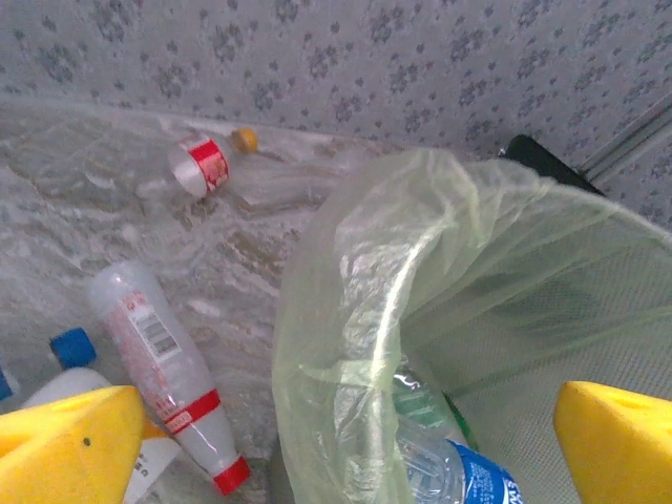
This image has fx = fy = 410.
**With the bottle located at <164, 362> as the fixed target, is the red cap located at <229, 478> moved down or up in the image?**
Up.

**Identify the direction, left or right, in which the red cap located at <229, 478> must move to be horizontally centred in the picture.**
Right.

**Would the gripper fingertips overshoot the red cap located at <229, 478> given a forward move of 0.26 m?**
Yes.

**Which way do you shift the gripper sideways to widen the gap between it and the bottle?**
Right.

